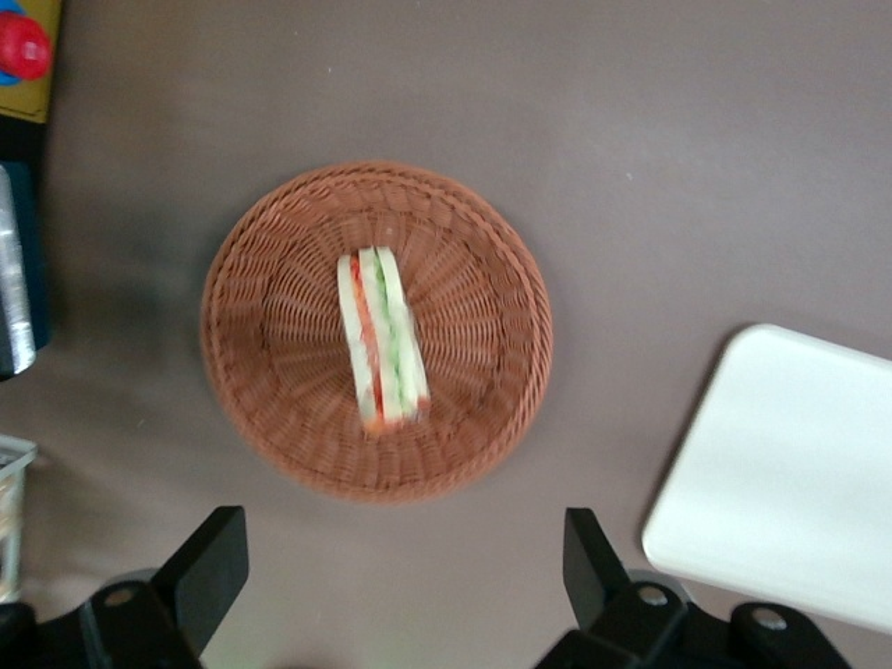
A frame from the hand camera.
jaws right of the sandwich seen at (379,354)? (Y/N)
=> Y
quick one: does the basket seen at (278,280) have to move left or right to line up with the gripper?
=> right
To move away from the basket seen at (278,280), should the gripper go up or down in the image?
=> down
